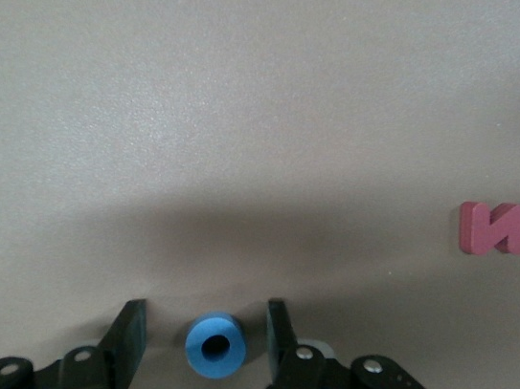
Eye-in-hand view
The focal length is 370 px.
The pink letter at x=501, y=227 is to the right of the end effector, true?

yes

